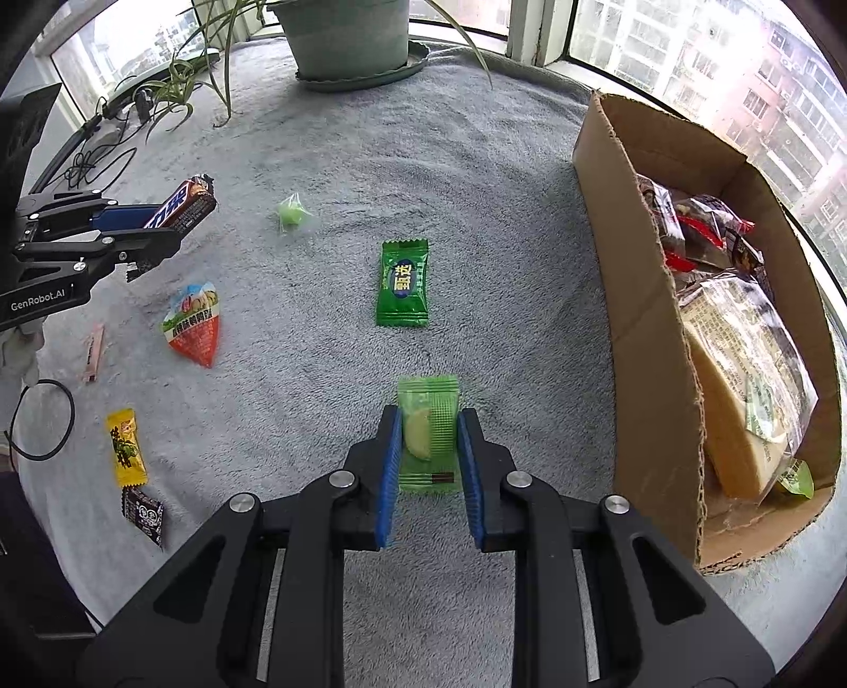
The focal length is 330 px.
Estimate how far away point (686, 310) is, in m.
0.12
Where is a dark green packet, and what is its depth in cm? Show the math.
Location: (401, 307)
Edges: (380, 282), (425, 282)
Span in the image = 425 − 380 = 45 px
Actual span ≈ 2.2 cm
Depth = focal length × actual span / span in the image = 330 × 2.2 / 45 = 16.1 cm
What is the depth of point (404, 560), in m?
0.11
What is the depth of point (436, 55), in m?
0.28
